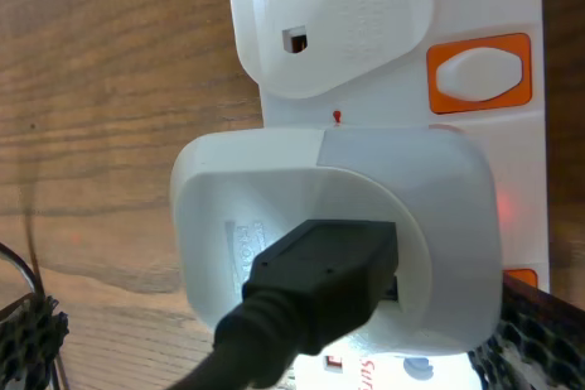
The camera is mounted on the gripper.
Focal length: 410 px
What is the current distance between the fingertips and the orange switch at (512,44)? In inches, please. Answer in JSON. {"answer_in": 3.3}
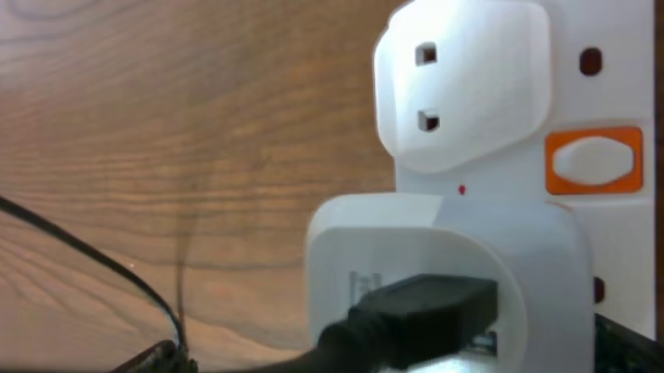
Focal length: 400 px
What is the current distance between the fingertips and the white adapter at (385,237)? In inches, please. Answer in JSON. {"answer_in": 1.3}
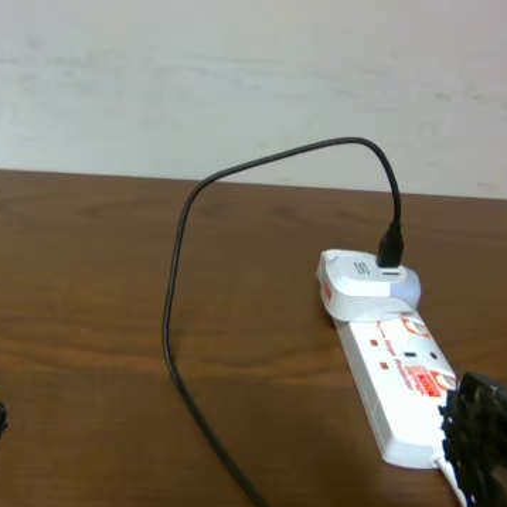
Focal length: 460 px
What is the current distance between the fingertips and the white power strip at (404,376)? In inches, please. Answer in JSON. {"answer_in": 9.6}
